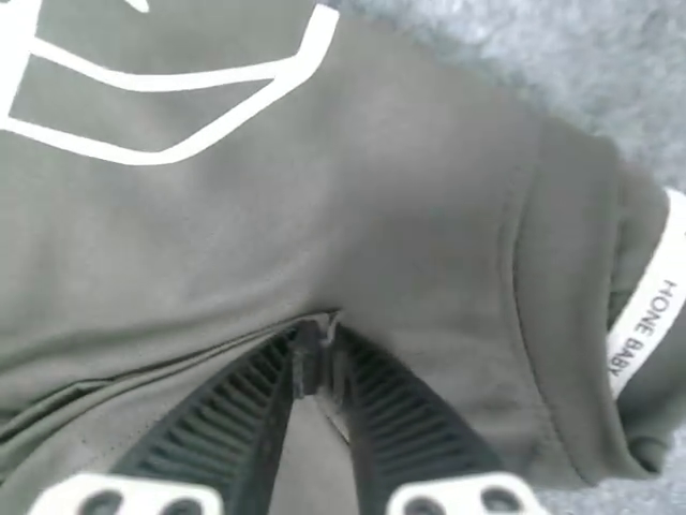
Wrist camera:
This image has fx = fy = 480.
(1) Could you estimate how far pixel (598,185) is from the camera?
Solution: 0.103 meters.
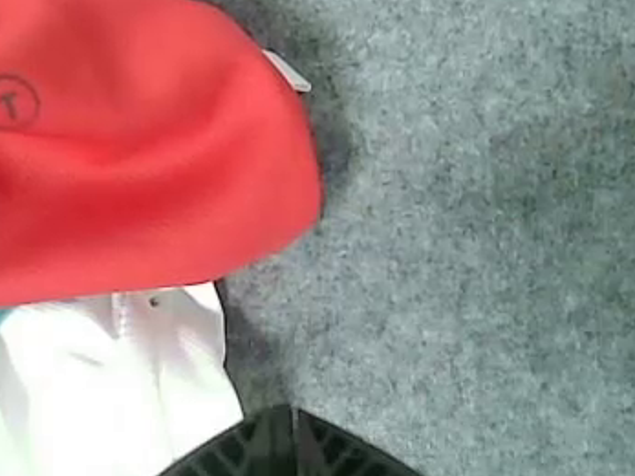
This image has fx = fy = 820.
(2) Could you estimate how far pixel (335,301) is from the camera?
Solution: 0.228 meters.
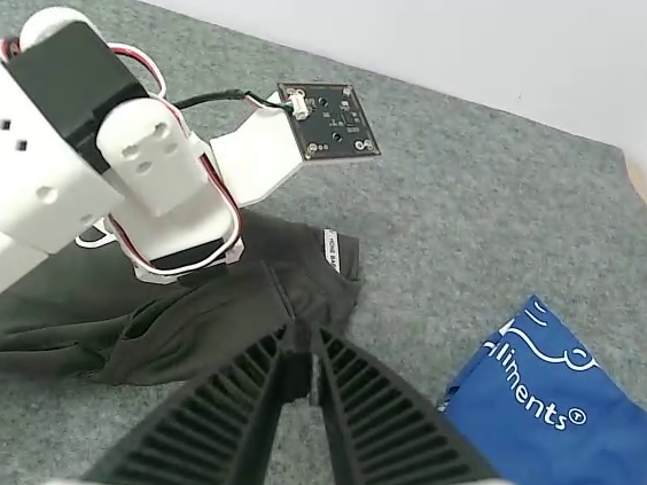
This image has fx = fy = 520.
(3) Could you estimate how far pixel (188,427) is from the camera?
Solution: 0.093 meters.
